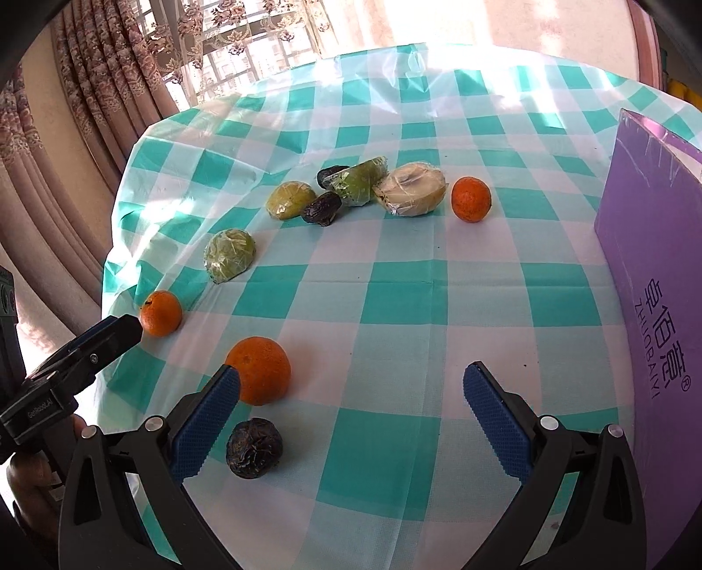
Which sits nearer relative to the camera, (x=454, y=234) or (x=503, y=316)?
(x=503, y=316)

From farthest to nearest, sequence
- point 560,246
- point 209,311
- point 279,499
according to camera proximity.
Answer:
point 209,311, point 560,246, point 279,499

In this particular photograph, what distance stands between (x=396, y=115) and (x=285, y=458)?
1.662 ft

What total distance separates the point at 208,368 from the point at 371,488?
0.145 m

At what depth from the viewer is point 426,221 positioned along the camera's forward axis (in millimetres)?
224

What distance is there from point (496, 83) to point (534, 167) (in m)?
0.230

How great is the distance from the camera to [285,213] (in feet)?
0.921

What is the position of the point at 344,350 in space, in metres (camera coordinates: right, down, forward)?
(-0.005, 0.037, 0.163)

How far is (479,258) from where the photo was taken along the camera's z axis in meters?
0.183

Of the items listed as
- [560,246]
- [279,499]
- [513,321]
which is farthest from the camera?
[560,246]

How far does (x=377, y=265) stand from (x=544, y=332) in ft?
0.424

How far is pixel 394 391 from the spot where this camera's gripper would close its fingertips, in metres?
0.030

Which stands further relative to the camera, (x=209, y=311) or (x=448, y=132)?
(x=448, y=132)

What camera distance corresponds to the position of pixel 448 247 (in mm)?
197

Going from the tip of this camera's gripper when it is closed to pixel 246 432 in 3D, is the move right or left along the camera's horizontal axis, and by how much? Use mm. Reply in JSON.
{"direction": "left", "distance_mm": 54}

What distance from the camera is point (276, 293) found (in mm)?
212

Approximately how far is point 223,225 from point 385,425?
12.03 inches

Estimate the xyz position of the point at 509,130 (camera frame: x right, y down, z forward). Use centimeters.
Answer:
(24.2, -24.9, 31.3)

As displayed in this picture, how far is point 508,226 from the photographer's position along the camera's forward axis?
0.644 ft

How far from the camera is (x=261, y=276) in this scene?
23.2cm

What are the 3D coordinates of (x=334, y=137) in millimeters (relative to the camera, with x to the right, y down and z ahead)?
(-32, -268, 418)

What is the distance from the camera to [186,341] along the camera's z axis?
0.667ft

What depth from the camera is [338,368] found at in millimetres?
156

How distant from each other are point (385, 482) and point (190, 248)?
32.0 cm

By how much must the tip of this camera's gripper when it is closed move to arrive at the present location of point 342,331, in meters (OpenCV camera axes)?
(-0.008, -0.010, 0.044)

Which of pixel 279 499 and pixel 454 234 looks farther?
pixel 454 234

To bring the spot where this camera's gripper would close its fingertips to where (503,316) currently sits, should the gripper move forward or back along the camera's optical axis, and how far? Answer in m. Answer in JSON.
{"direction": "forward", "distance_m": 0.019}
